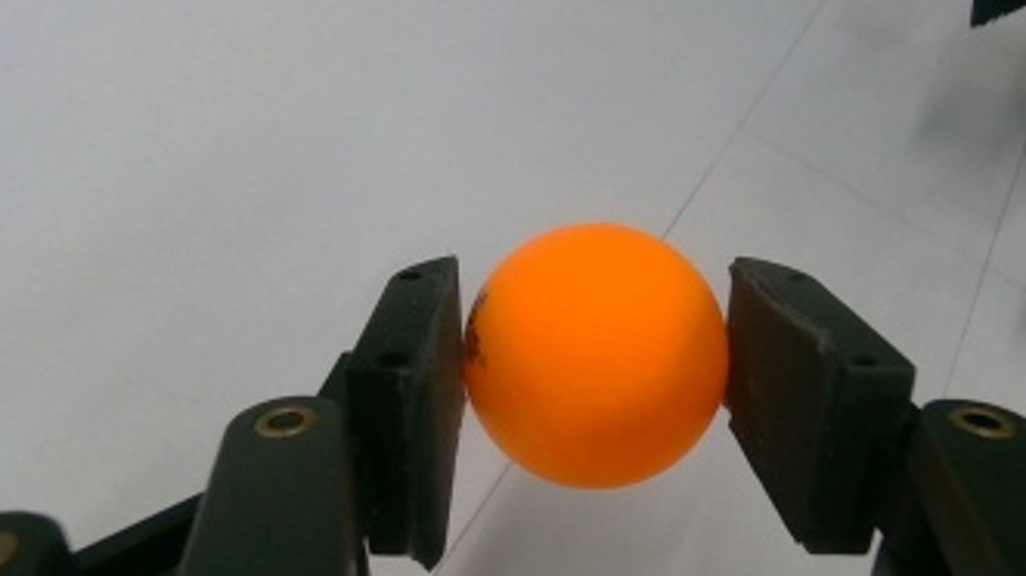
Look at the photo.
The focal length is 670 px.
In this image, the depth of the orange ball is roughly 10 centimetres.
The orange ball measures 4 centimetres across.
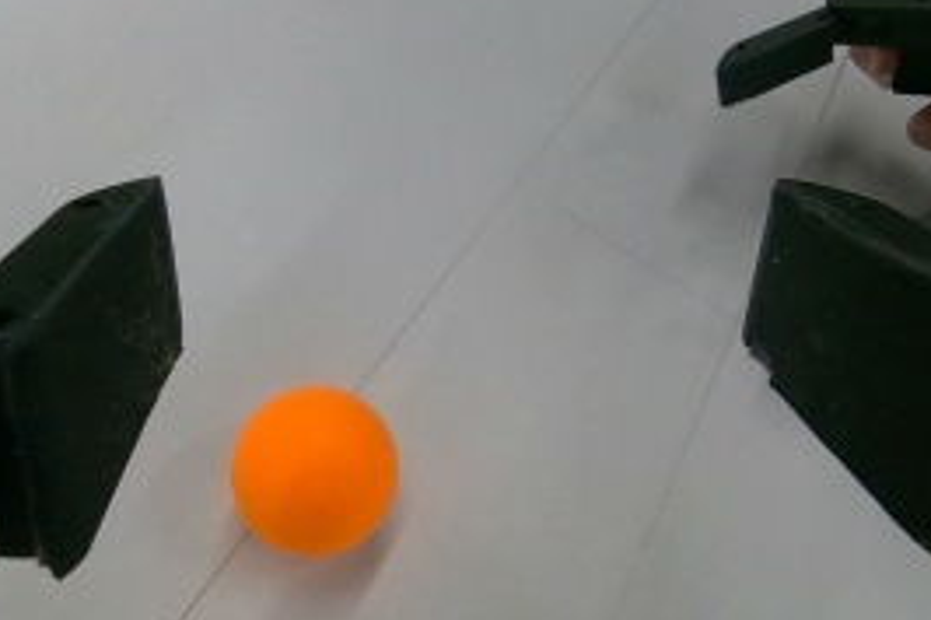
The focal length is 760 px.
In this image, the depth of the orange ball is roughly 17 centimetres.
